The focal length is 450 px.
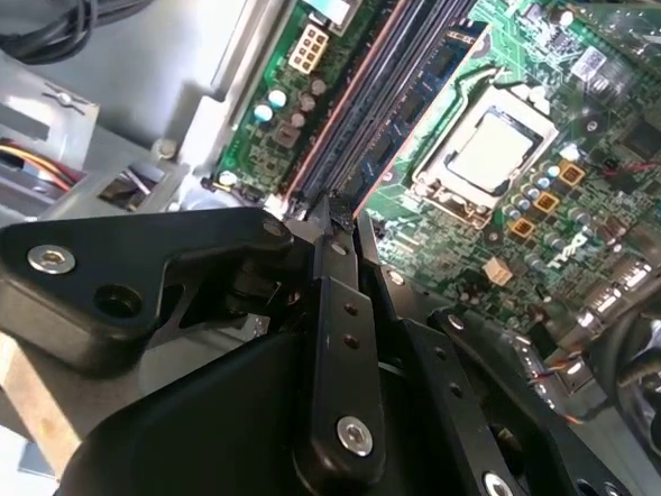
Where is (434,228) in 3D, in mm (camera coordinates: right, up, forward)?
(60, 11, 257)

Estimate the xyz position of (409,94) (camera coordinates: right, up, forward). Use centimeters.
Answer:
(2.8, 5.4, 15.7)

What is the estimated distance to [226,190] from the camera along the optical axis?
0.24 m

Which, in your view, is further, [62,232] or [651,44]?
[651,44]

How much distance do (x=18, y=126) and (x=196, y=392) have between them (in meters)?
0.17

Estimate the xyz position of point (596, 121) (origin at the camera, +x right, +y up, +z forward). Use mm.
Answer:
(135, 64, 226)

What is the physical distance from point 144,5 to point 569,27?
19.8cm

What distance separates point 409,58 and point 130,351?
182 mm

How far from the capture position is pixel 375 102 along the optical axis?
0.694ft

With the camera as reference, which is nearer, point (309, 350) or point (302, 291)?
point (309, 350)

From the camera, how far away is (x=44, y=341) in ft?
0.21

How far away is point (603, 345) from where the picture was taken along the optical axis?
0.23m

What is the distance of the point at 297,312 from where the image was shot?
102 millimetres

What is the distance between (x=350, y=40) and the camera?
20.0 cm

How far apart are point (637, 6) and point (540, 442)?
14.5 cm

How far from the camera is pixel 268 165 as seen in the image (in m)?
0.23

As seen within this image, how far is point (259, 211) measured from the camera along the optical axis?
0.12 m

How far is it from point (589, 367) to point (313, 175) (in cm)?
17.5

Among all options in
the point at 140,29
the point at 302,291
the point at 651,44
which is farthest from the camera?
the point at 140,29

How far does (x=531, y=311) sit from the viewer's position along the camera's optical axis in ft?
0.95

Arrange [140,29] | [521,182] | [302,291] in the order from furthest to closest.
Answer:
[521,182] → [140,29] → [302,291]

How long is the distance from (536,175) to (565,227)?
0.04 metres

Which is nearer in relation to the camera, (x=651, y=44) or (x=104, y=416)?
(x=104, y=416)
